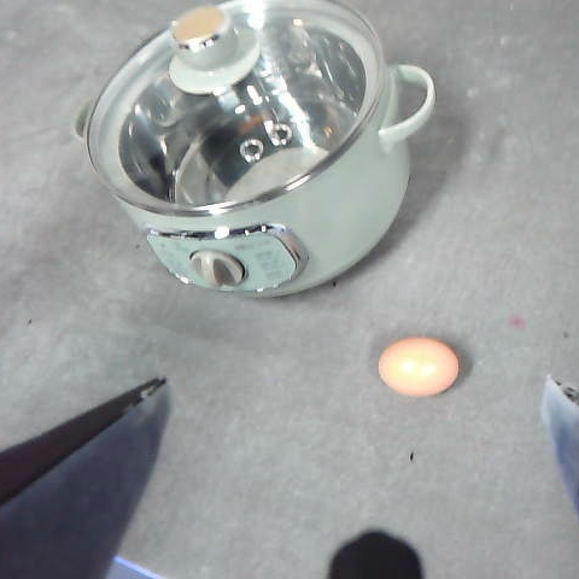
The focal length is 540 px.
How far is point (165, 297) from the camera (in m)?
0.506
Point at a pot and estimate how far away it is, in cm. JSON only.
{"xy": [257, 145], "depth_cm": 50.4}
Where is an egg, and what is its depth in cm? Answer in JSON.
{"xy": [419, 366], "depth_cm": 38.6}
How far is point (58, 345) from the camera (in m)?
0.502
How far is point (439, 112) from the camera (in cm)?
55.4
